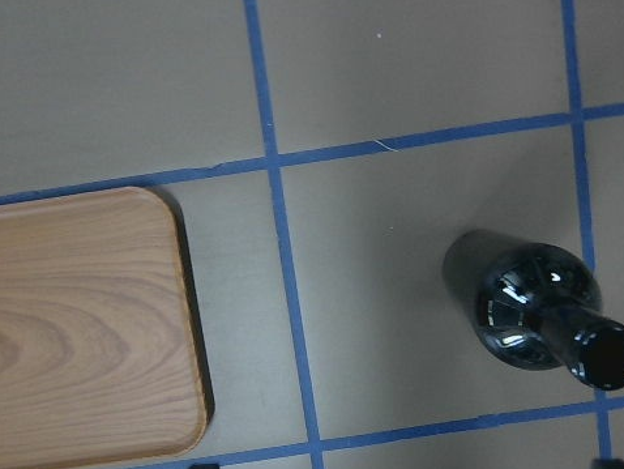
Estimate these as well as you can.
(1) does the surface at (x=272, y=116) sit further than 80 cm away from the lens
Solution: no
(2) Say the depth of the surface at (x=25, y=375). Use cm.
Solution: The depth is 51.6 cm.
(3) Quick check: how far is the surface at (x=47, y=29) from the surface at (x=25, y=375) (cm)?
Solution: ~28.0 cm
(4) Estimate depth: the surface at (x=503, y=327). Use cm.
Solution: That's 31.8 cm.
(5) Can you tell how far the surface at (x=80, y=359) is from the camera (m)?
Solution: About 0.511 m.
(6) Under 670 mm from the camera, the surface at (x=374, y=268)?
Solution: yes
